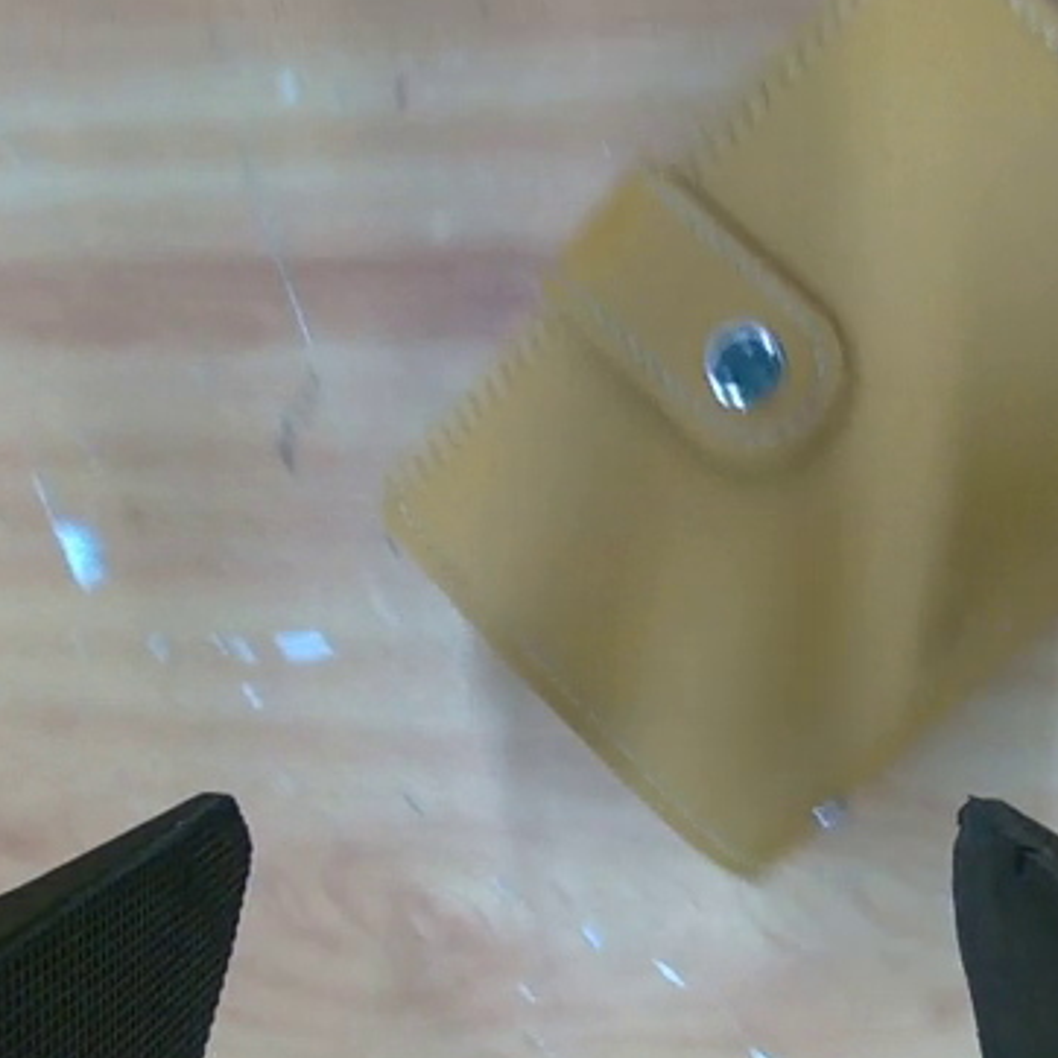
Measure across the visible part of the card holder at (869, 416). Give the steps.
True size ≈ 7.7 cm
Edge pixels: (635, 173), (1047, 627)
Apparent size = √((1047 - 635)² + (627 - 173)²) = 613 px
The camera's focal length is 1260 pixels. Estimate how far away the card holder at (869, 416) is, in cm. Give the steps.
Distance from the camera = focal length × true size / apparent size = 1260 × 7.7 / 613 = 15.8 cm
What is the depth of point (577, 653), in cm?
17.3
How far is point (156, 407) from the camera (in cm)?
19.6
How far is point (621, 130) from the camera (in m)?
0.173
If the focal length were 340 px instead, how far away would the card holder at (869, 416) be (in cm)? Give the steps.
Distance from the camera = focal length × true size / apparent size = 340 × 7.7 / 613 = 4.3 cm
